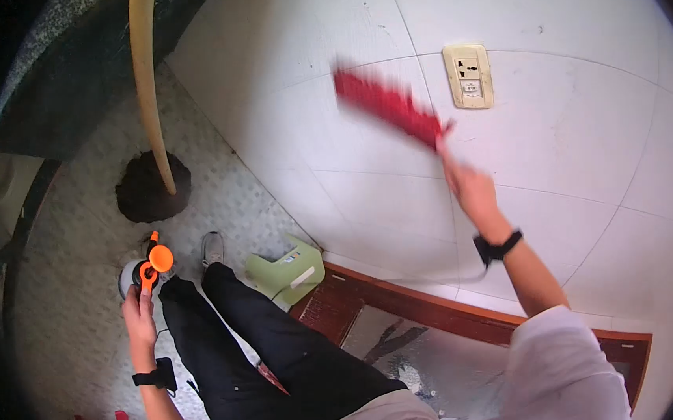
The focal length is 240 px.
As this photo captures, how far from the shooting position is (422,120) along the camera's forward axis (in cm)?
41.6

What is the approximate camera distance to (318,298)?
1.32 metres

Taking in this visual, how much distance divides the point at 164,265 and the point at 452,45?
55.2cm

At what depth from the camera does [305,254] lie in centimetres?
109.4

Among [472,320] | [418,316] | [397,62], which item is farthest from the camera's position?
[418,316]

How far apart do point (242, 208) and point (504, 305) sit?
3.991 feet

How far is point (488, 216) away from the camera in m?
0.37

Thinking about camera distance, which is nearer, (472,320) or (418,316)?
(472,320)

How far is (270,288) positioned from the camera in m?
1.05

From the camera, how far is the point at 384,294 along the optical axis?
1.09 metres

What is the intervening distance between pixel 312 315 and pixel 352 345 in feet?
1.05

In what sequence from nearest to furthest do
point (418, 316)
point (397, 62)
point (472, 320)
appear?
point (397, 62)
point (472, 320)
point (418, 316)

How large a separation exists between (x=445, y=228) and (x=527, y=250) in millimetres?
353

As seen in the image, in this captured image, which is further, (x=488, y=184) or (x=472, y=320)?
(x=472, y=320)

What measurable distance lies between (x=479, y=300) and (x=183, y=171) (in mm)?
1285

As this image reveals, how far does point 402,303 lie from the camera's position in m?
1.03

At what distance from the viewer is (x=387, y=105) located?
1.403 feet

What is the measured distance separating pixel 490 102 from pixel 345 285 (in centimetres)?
114.3

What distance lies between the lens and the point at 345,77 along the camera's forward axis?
1.389 feet

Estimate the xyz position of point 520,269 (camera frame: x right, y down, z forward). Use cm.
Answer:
(31.2, 10.0, 31.6)

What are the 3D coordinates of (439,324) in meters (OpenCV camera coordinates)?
(0.464, 0.520, 0.939)

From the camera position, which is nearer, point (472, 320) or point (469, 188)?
point (469, 188)

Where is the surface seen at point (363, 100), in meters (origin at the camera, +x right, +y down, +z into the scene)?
(0.051, -0.218, 0.447)
